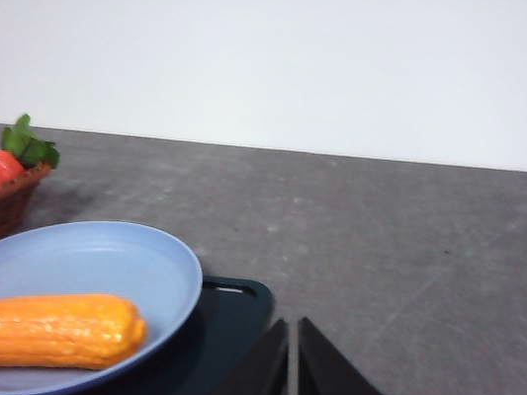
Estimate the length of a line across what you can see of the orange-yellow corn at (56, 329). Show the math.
Real size ≈ 4.4 cm
Endpoints: (56, 295), (56, 366)
Size in pixels = 366 - 295 = 71 px
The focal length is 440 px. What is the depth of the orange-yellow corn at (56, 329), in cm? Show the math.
Depth = focal length · real size / size in pixels = 440 · 4.4 / 71 = 27.3 cm
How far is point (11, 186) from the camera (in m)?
0.41
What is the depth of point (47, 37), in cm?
68.3
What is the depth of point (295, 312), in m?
0.36
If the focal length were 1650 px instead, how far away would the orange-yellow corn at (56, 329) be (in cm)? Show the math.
Depth = focal length · real size / size in pixels = 1650 · 4.4 / 71 = 102.3 cm
